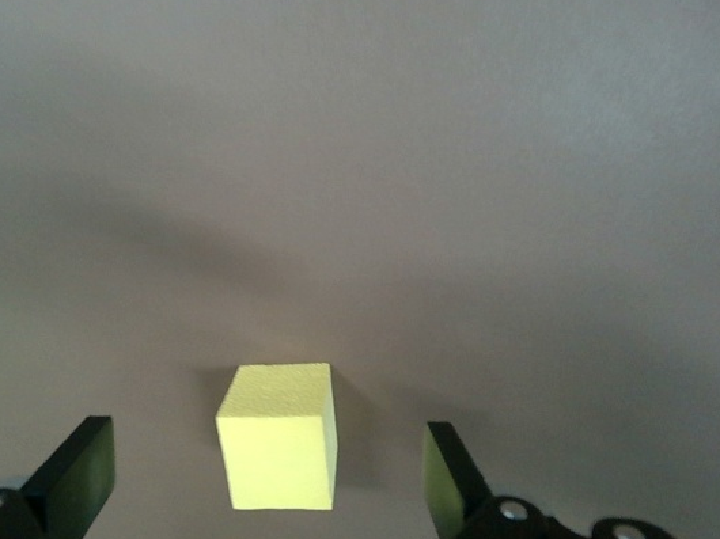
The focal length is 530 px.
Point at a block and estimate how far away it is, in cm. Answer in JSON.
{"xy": [276, 416], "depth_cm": 28.5}
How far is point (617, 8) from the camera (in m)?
0.265
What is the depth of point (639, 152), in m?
0.282
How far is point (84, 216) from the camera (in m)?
0.329
